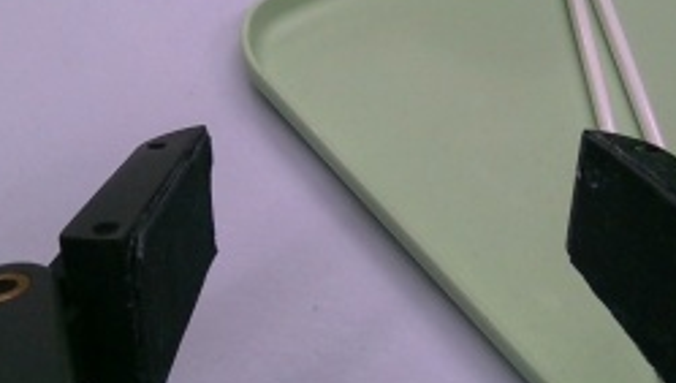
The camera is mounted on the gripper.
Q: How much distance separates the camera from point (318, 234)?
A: 19.6 centimetres.
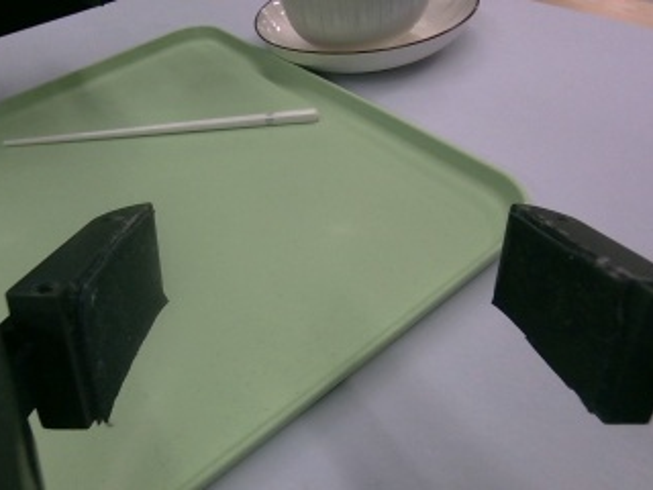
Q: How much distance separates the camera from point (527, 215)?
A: 10.0 centimetres.
